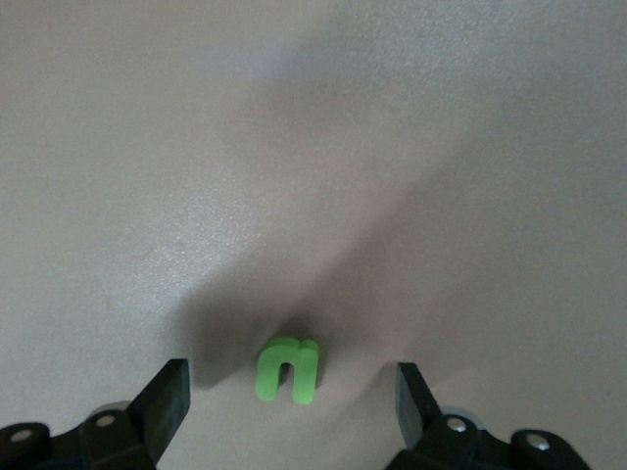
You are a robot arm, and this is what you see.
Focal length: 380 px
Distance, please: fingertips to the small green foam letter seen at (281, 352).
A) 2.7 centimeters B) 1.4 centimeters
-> A
